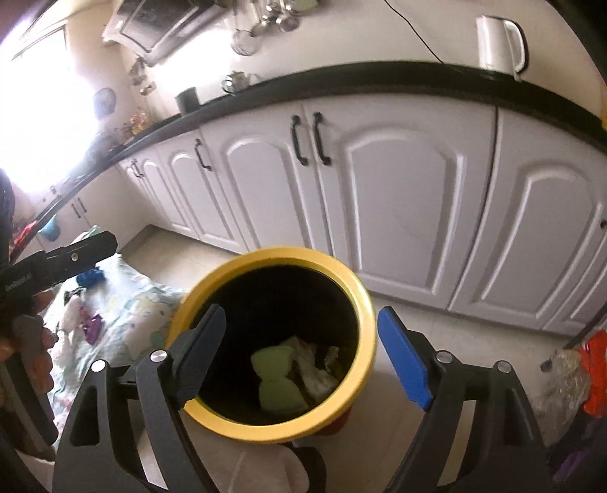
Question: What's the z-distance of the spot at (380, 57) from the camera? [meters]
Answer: 0.645 meters

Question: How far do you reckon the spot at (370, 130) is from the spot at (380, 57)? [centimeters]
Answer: 60.1 centimeters

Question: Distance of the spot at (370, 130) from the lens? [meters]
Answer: 0.405 meters

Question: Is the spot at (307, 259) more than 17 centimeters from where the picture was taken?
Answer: Yes

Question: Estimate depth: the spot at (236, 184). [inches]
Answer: 28.5 inches

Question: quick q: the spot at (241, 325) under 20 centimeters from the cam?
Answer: No

